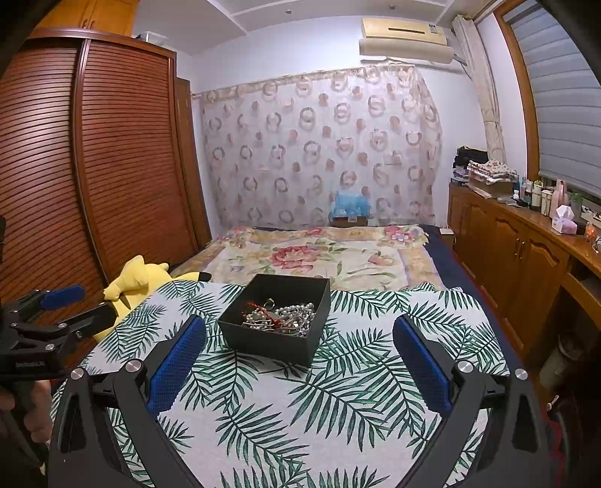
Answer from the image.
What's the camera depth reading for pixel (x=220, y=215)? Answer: About 8.0 ft.
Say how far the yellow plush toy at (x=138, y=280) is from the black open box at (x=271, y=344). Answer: Estimated: 2.1 ft.
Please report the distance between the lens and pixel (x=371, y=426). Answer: The depth is 0.6 ft.
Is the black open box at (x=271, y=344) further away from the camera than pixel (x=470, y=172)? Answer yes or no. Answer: no
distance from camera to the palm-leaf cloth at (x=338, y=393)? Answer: 0.8 ft or so.
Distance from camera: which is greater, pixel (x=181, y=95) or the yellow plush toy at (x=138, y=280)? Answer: It would be pixel (x=181, y=95).
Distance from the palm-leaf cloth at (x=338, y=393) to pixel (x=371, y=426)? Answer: Roughly 0.2 ft.
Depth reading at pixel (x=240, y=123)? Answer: It's roughly 6.5 ft from the lens.
